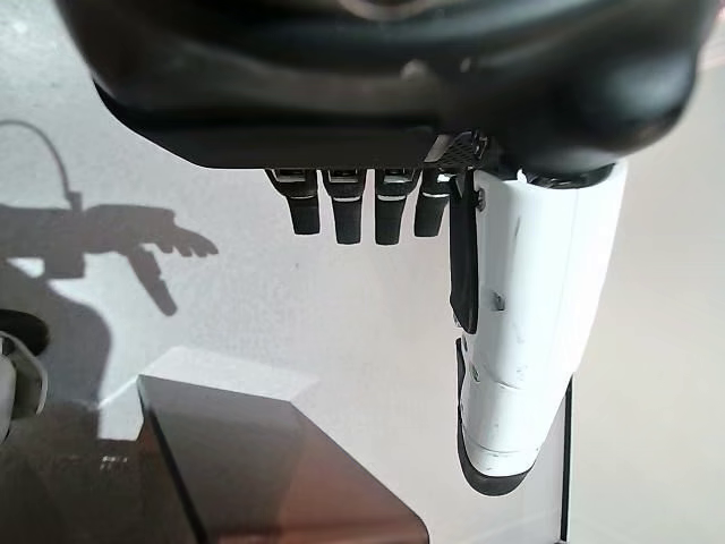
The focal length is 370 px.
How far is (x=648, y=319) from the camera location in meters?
1.073

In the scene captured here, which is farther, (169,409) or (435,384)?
(435,384)

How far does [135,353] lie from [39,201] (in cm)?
20.3

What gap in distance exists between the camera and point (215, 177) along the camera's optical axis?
1.748ft

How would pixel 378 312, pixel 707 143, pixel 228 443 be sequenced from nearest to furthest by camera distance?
1. pixel 228 443
2. pixel 378 312
3. pixel 707 143

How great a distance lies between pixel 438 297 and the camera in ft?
2.879

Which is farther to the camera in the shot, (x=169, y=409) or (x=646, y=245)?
(x=646, y=245)

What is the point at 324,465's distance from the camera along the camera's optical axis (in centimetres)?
40.1

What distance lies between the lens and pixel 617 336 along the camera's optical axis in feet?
3.671

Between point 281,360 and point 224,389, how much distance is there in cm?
9.4

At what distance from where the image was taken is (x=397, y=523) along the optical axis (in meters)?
0.340

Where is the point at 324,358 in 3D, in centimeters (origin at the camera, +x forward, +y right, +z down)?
(65.3, -8.4, 16.4)

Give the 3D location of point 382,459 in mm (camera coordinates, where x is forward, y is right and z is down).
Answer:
(735, 21, 386)

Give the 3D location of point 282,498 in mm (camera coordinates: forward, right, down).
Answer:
(303, -73, 191)

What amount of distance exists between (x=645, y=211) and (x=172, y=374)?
1316mm

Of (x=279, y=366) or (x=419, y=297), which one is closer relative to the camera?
(x=279, y=366)

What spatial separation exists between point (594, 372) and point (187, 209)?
47.88 inches

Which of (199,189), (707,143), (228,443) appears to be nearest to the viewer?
(228,443)

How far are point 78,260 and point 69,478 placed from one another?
24.9cm

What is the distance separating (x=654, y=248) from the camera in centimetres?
109.5

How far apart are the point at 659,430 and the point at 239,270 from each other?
46.54 inches

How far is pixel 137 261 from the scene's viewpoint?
467 mm

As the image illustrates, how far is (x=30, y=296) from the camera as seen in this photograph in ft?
1.308
